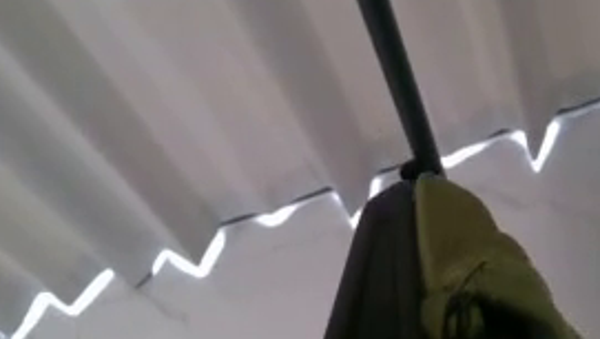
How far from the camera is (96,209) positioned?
1594 millimetres

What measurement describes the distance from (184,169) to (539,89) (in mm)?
771

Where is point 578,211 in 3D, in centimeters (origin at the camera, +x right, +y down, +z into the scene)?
(55.9, 8.4, 139.4)

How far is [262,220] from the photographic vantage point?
172.9cm

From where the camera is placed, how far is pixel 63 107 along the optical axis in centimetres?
137.1

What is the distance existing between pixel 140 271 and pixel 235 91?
0.534 metres

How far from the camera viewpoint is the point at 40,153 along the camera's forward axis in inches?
57.55

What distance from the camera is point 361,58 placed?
55.99 inches

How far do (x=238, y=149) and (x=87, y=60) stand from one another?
355 millimetres

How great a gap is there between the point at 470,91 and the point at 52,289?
1.051 metres

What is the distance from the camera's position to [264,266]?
162.4 centimetres

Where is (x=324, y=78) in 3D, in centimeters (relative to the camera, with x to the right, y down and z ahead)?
(5.2, -17.8, 144.9)

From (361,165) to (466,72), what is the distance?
1.020 ft

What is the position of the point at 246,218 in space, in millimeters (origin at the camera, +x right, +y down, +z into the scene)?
(-123, 120, 1740)

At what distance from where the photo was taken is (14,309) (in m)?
1.728

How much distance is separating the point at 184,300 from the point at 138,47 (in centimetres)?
59.4

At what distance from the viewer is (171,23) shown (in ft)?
4.388

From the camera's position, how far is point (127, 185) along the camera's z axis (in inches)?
59.73
